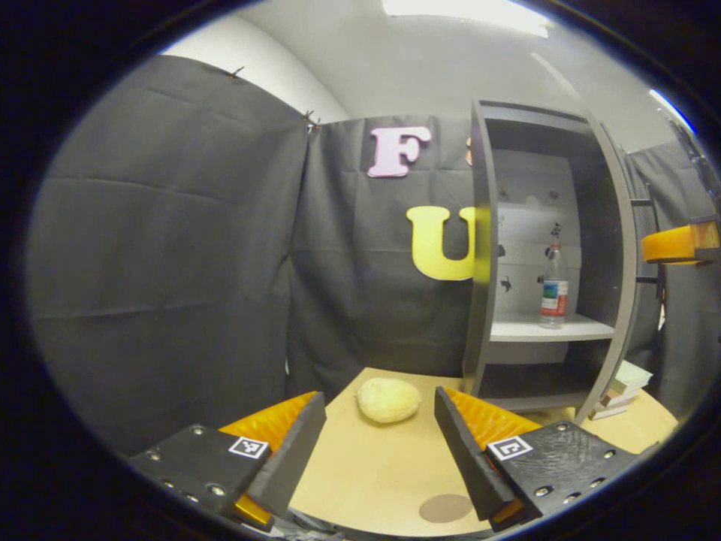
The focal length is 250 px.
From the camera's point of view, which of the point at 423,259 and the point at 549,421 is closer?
the point at 549,421

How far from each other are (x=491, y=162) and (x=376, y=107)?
107.13 inches

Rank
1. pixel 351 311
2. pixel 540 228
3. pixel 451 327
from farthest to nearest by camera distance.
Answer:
pixel 351 311, pixel 451 327, pixel 540 228

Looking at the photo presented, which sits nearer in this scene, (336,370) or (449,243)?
(449,243)

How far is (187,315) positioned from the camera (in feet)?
1.923

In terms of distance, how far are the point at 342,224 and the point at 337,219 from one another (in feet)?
0.122

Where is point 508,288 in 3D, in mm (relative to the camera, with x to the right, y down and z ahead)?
(460, 64, 647)

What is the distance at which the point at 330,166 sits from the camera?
107.8 cm

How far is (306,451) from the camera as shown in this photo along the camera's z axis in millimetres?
95

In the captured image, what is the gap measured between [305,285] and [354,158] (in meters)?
0.717

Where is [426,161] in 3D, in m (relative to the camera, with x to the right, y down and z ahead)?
(0.283, -0.558, 0.943)

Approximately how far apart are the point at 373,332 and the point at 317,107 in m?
2.196

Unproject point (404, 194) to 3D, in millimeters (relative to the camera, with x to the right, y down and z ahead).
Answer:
(180, -363, 955)

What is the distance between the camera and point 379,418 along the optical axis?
1.723ft

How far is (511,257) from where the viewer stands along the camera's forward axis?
25.42 inches

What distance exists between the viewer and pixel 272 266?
37.59 inches

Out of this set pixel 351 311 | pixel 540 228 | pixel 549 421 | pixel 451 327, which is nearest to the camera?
pixel 549 421

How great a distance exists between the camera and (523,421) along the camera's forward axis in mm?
77

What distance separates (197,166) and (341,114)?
2.320 meters

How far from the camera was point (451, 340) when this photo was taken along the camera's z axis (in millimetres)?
830

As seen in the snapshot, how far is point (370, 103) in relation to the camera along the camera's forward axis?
7.382ft

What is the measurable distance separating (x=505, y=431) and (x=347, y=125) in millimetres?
1382

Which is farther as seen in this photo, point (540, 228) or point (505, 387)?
point (540, 228)
